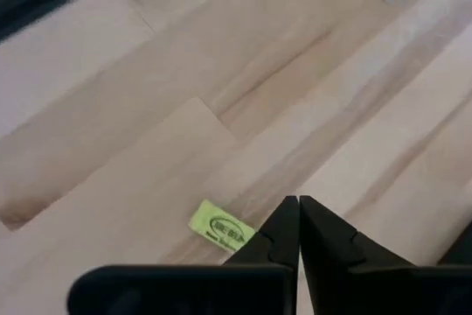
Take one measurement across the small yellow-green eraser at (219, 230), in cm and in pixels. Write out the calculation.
Real size: about 2.0 cm
Opposite edges: (213, 241), (230, 215)
Apparent size = sqrt((230 - 213)^2 + (241 - 215)^2) = 31 px
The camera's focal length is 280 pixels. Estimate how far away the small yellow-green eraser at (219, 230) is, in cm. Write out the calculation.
Depth = focal length * real size / apparent size = 280 * 2.0 / 31 = 18.1 cm
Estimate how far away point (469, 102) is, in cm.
23.6
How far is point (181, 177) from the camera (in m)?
0.180
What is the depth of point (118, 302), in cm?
3.5
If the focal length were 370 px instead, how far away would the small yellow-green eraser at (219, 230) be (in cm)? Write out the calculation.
Depth = focal length * real size / apparent size = 370 * 2.0 / 31 = 23.9 cm
